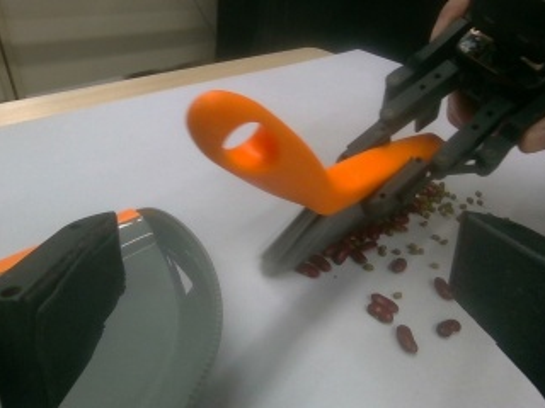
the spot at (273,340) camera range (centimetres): 19.2
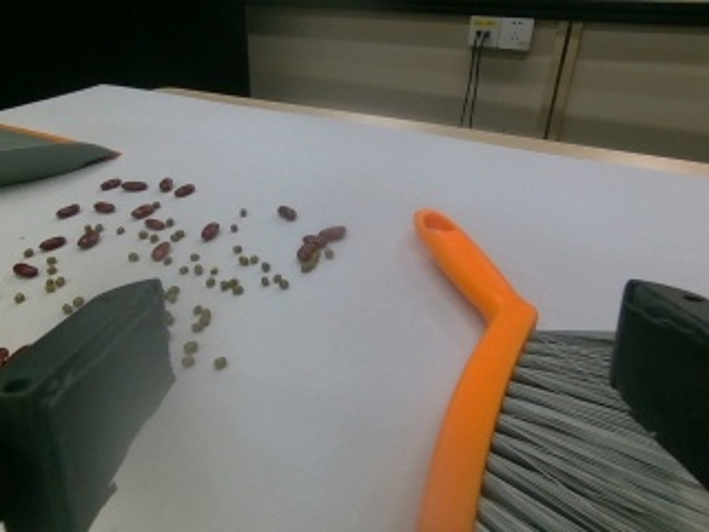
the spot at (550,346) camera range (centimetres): 18.3
